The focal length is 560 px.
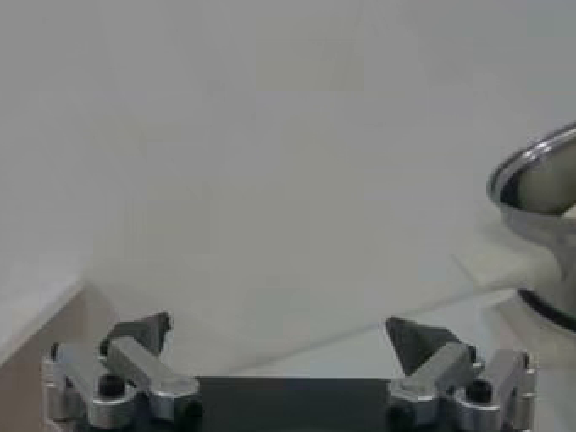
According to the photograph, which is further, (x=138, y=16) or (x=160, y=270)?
(x=160, y=270)

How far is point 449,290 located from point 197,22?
1.546 feet

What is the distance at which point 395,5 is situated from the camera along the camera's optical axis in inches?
26.08

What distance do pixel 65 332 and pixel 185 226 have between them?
243 mm

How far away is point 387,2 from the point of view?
0.66 metres

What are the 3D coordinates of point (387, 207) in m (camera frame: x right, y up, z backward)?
(0.126, 0.012, -0.723)

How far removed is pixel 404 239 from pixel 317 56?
0.844 ft

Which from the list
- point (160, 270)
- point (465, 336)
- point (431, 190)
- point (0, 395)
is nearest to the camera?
point (465, 336)

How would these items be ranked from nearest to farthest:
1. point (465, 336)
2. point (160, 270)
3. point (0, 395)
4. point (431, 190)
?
point (465, 336), point (431, 190), point (160, 270), point (0, 395)

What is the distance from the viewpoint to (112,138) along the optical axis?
0.73m

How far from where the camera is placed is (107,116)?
0.72 metres

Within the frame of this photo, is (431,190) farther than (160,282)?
No

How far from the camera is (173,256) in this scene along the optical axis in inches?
29.85

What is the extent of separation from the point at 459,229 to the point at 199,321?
0.37 meters

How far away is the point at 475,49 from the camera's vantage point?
26.30 inches

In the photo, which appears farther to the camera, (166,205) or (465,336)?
(166,205)

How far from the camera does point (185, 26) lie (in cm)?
68.6

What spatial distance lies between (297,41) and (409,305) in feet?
1.22

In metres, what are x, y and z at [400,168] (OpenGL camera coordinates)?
(0.141, 0.060, -0.710)

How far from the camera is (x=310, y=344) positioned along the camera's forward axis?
0.77m

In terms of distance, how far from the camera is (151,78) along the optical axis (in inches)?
27.72

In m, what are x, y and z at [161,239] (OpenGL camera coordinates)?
(-0.172, -0.032, -0.754)

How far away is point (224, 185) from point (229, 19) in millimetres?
211
